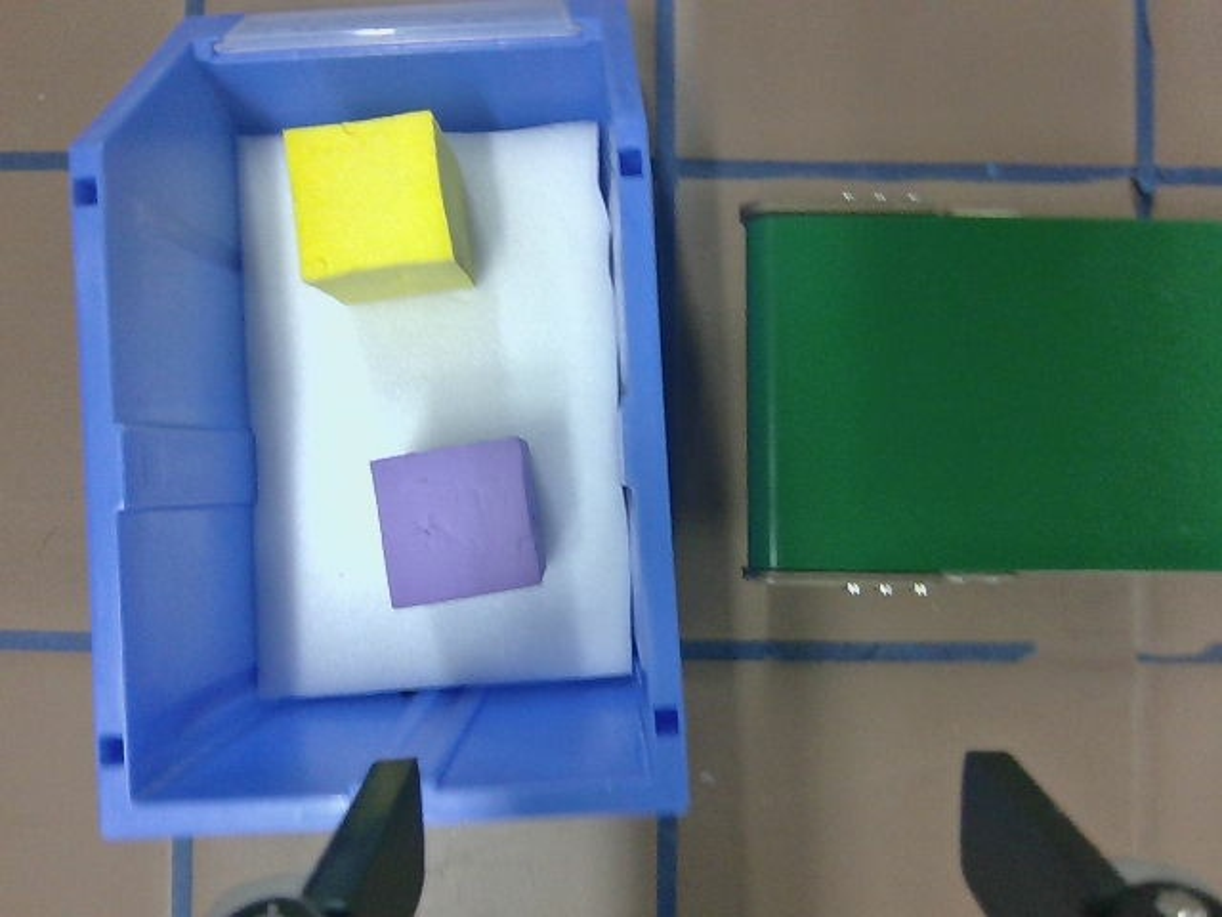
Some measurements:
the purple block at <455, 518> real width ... 6.5 centimetres
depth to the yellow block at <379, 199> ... 36.4 centimetres
